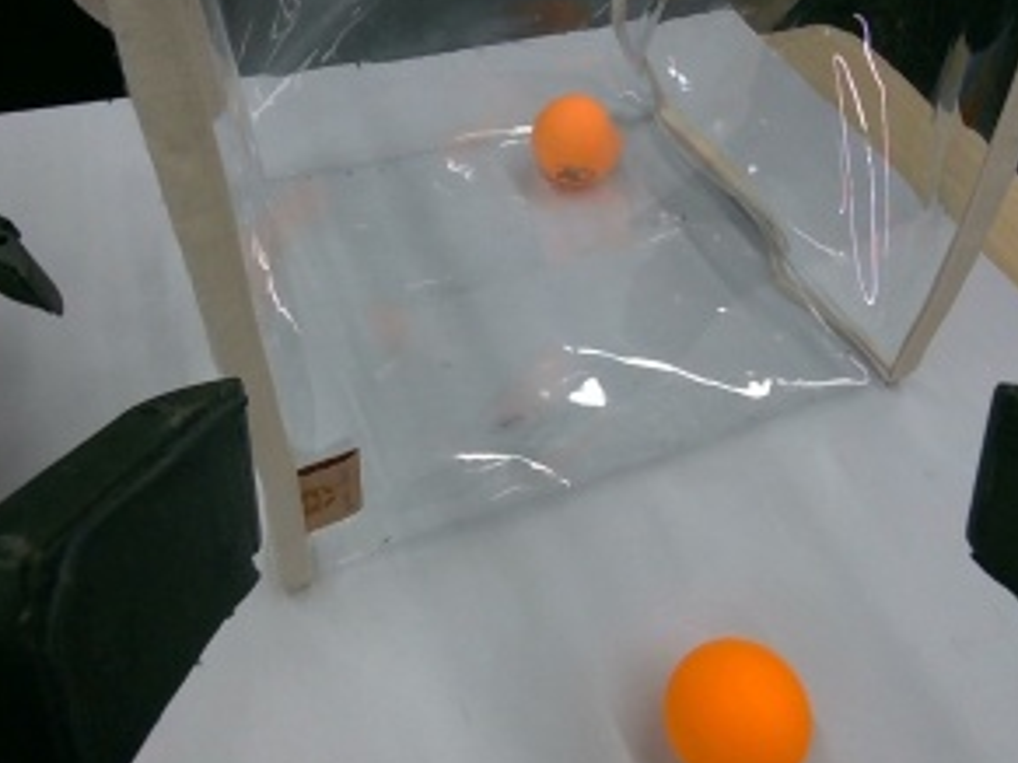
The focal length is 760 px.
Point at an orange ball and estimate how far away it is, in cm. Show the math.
Pixel: (736, 708)
Edges: (666, 710), (809, 710)
Span in the image = 809 - 666 = 143 px
Physical span ~ 3.8 cm
Depth = focal length * physical span / span in the image = 760 * 3.8 / 143 = 20.2 cm
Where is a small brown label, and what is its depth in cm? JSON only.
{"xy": [330, 481], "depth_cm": 20.7}
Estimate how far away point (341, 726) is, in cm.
21.7
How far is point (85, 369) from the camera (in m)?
0.283
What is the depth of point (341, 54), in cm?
40.3
